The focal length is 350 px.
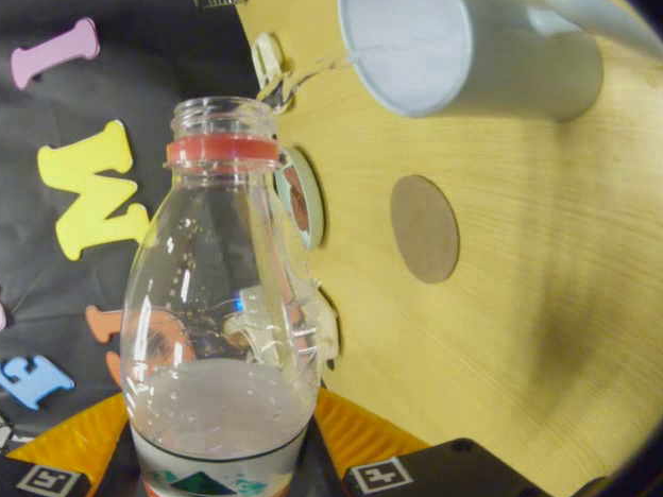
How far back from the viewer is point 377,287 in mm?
413

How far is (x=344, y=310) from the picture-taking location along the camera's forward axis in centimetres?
57.9

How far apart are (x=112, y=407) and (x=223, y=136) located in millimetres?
116

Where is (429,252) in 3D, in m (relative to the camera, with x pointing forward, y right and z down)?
(0.282, 0.083, 0.003)

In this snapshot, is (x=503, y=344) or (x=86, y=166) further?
(x=86, y=166)

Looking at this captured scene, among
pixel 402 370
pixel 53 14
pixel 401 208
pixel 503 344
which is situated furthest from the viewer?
pixel 53 14

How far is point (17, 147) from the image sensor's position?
2.018 ft

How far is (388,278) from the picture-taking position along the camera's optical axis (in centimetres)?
37.7

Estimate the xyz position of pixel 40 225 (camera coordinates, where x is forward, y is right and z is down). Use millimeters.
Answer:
(698, -770, -76)

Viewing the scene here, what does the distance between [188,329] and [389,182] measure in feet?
0.891

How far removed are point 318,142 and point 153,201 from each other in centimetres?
49.0

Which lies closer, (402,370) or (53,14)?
(402,370)

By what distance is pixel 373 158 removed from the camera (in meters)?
0.333

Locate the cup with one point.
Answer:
(460, 45)

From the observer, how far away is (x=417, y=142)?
0.824 ft

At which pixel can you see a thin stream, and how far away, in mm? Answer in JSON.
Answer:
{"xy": [317, 71], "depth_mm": 379}

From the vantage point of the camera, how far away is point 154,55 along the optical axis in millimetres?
642

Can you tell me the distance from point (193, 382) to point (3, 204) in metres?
1.053

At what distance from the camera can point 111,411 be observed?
3.73 inches
